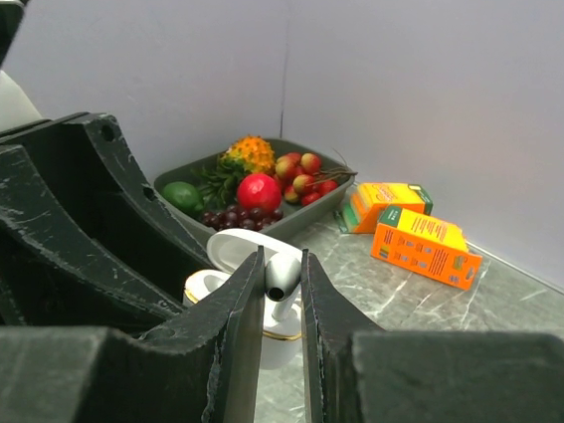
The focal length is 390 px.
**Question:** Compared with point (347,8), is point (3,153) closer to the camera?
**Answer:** yes

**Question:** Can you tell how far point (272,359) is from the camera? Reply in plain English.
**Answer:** About 15.8 cm from the camera.

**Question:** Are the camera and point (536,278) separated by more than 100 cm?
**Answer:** no

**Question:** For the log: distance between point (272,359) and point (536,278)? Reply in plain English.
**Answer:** My estimate is 65.6 cm.

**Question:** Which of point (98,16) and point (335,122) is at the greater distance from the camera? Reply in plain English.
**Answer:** Looks like point (335,122).

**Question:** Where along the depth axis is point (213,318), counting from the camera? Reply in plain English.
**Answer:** 8.5 cm, roughly.

